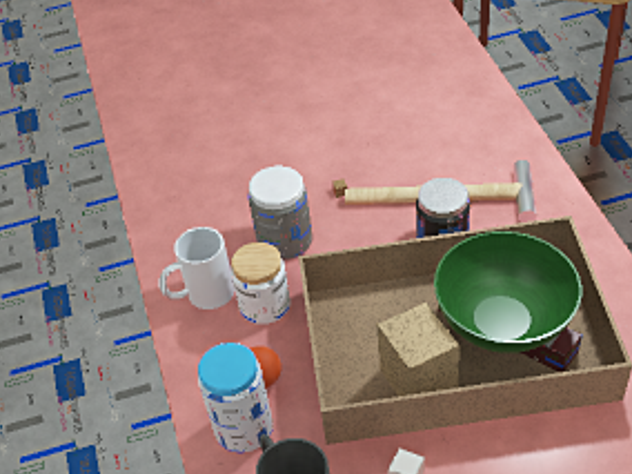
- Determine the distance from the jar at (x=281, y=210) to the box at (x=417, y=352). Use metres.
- ~0.31 metres
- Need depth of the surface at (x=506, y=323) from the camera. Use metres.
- ~1.26 metres
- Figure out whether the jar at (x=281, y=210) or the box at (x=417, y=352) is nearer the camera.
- the box
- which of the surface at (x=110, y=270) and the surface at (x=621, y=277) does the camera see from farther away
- the surface at (x=110, y=270)
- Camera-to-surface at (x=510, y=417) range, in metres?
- ~1.21 metres
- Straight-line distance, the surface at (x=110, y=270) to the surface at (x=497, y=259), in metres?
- ~1.41 metres
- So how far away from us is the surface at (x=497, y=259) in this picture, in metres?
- ~1.29 metres
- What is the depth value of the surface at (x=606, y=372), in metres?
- ~1.17 metres
